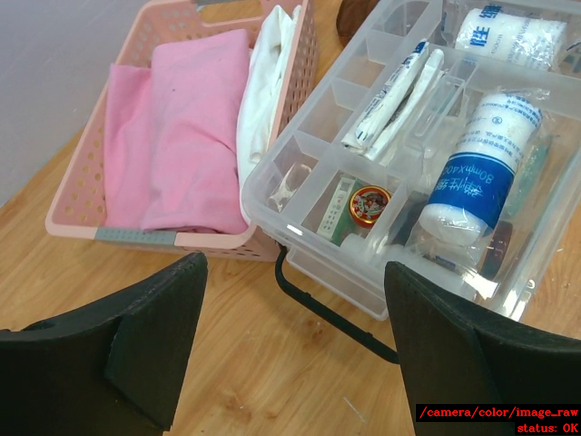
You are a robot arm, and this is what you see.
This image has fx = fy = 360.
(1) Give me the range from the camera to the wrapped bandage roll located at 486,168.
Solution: 175 mm
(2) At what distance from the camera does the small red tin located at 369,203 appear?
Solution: 209 mm
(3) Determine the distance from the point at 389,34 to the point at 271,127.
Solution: 112 mm
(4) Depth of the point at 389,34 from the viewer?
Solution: 230 mm
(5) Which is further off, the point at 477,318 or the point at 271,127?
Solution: the point at 271,127
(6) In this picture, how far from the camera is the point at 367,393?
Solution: 269 mm
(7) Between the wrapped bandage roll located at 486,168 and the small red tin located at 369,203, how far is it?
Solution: 64 mm
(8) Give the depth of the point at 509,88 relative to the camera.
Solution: 201 mm
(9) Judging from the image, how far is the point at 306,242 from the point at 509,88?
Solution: 146 mm
